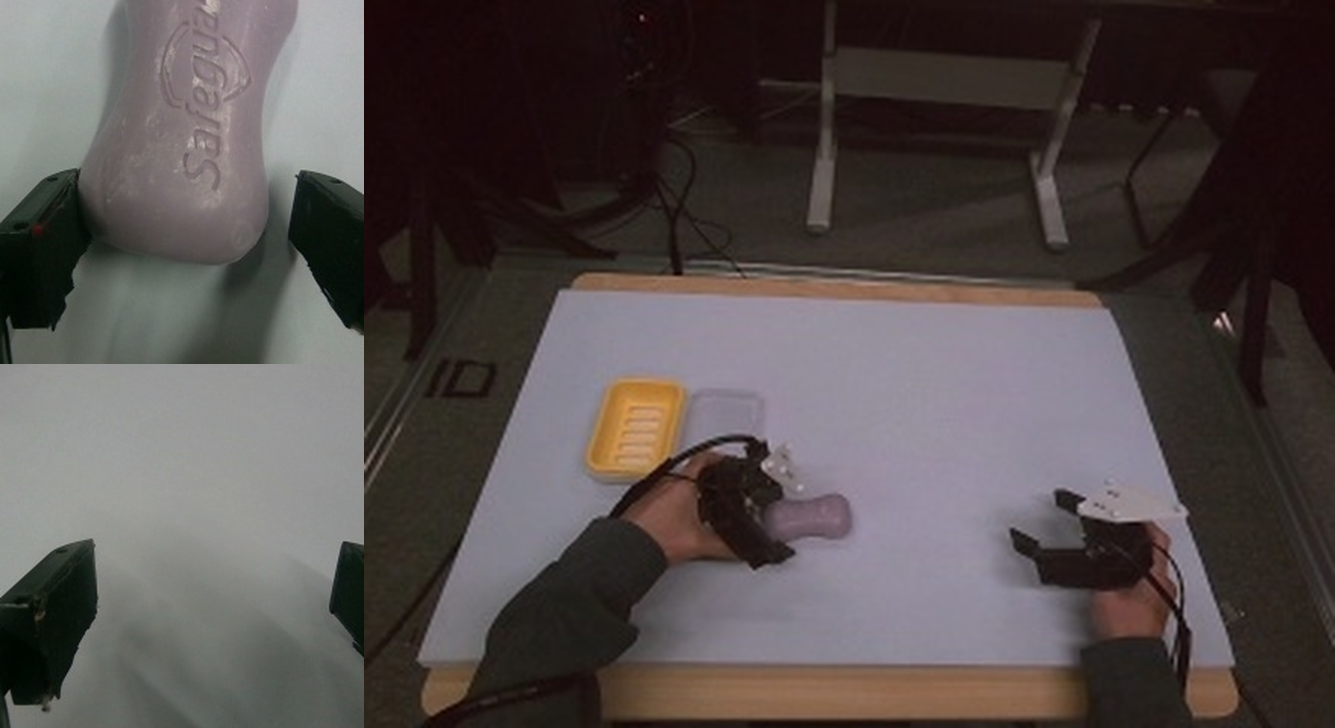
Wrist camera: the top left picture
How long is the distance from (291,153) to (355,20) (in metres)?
0.056

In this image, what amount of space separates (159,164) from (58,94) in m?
0.061

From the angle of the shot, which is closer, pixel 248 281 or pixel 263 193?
pixel 263 193

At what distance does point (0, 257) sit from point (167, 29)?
0.189ft

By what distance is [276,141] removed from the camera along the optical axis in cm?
11.5

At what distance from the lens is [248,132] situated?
7.5 cm

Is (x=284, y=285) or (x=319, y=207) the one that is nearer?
(x=319, y=207)

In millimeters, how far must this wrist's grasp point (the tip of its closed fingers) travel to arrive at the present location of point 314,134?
50

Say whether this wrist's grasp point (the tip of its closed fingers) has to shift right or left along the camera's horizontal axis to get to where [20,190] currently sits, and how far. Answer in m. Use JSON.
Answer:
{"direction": "left", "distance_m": 0.055}

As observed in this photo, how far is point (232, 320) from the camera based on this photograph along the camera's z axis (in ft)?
0.348

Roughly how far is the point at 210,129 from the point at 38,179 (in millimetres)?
64

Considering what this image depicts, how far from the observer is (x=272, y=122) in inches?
4.54

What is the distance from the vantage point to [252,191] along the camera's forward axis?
0.075m

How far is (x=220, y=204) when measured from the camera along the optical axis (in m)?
0.071

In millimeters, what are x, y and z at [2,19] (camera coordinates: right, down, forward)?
(-64, -58, 112)

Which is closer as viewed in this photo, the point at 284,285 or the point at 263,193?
the point at 263,193

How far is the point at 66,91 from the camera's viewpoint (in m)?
0.111

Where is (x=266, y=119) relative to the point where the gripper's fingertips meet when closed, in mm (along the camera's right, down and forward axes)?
(27, -29, 1)

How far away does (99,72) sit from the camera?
0.369 feet

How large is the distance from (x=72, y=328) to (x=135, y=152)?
0.066m

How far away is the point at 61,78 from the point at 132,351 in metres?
0.093

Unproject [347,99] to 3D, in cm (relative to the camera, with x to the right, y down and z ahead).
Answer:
(5.8, -2.9, 11.9)

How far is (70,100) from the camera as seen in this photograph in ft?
0.362

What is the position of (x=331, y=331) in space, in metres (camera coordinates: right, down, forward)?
(0.048, 0.048, 0.108)

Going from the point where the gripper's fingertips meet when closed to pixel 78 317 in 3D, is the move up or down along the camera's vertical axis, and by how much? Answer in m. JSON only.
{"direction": "down", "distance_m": 0.035}
